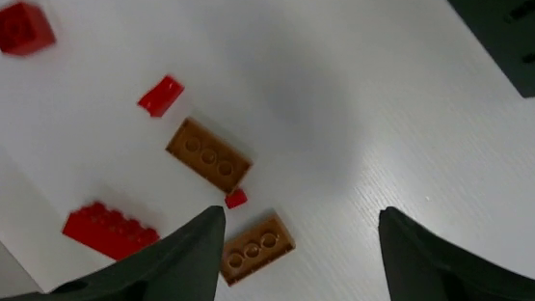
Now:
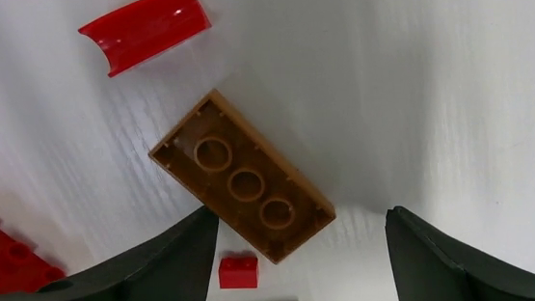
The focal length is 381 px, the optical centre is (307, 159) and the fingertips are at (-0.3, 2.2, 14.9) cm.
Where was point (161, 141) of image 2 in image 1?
[169, 142]
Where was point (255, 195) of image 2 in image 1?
[213, 162]
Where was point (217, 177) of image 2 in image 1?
[195, 156]
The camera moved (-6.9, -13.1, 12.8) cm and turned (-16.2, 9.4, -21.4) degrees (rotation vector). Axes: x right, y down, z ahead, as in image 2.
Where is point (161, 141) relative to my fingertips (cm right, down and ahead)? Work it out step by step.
In image 1: (169, 142)
Lens distortion: small
Corrected for the turn = (169, 142) rotated by (16.2, -9.4, 21.4) degrees = (121, -46)
Shift in y = -46 - 141 = -187 px
Pixels from centre = -46 - 159 = -205 px
Depth = (focal length * move down - pixels from centre * move ahead) / shift = (381 * (-13.1) - (-205) * 12.8) / (-187) = (-4991.1 - (-2624)) / (-187) = -2367.1 / (-187) = 12.7 cm
Right of the camera = (x - centre x) * depth / focal length = (161 - 307) * 12.7 / 381 = -4.9 cm
Down from the camera = (y - centre y) * depth / focal length = (141 - 159) * 12.7 / 381 = -0.6 cm
Offset = (right, down, depth) - fingertips = (-4.9, -0.6, 12.7) - (-0.3, 2.2, 14.9) = (-4.6, -2.8, -2.2) cm
Between the fingers? no
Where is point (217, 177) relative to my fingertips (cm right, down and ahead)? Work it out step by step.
In image 1: (195, 156)
Lens distortion: small
Corrected for the turn = (195, 156) rotated by (16.2, -9.4, 21.4) degrees = (146, -16)
Shift in y = -16 - 177 = -193 px
Pixels from centre = -16 - 159 = -175 px
Depth = (focal length * move down - pixels from centre * move ahead) / shift = (381 * (-13.1) - (-175) * 12.8) / (-193) = (-4991.1 - (-2240)) / (-193) = -2751.1 / (-193) = 14.3 cm
Right of the camera = (x - centre x) * depth / focal length = (217 - 307) * 14.3 / 381 = -3.4 cm
Down from the camera = (y - centre y) * depth / focal length = (177 - 159) * 14.3 / 381 = 0.7 cm
Offset = (right, down, depth) - fingertips = (-3.4, 0.7, 14.3) - (-0.3, 2.2, 14.9) = (-3.1, -1.5, -0.6) cm
Between the fingers? maybe
